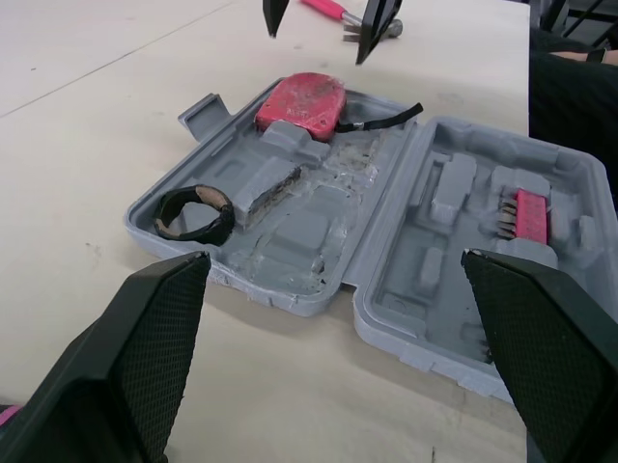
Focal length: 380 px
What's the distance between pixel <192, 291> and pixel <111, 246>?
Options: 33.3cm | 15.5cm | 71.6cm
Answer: 15.5cm
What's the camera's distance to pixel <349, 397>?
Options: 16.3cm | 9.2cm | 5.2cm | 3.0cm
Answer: 16.3cm
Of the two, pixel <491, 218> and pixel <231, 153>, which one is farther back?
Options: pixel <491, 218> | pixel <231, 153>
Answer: pixel <231, 153>
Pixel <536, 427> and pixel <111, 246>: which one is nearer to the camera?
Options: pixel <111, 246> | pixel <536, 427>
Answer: pixel <536, 427>
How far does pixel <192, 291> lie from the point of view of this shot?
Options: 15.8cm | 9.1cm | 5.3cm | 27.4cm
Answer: 9.1cm
